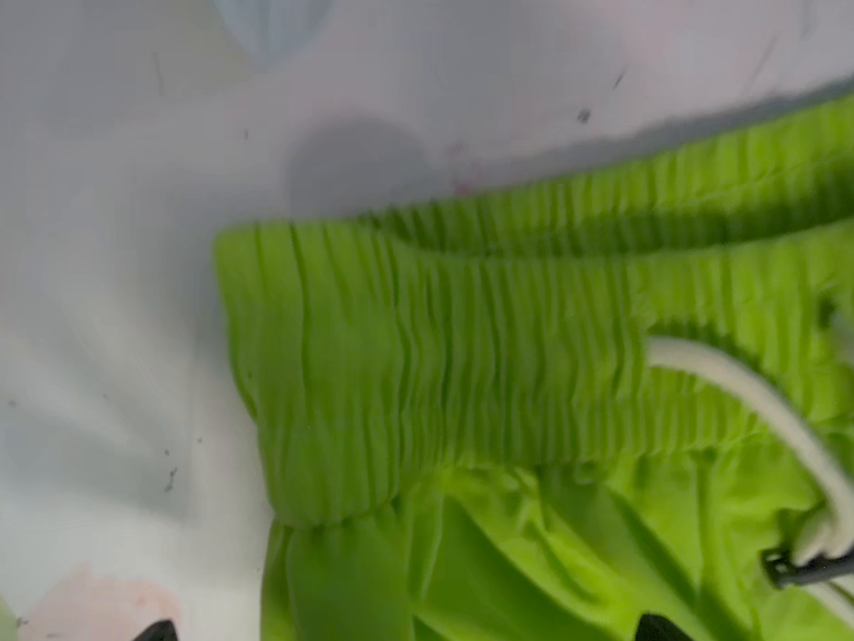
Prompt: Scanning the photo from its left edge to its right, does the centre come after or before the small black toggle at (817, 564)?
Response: Before.

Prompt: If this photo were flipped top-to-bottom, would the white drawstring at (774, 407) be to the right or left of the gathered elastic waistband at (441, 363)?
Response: Right.

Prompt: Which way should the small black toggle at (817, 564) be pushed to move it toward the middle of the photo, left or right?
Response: Left.

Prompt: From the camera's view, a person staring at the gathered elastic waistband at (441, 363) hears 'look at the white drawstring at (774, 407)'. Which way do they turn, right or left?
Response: Right.

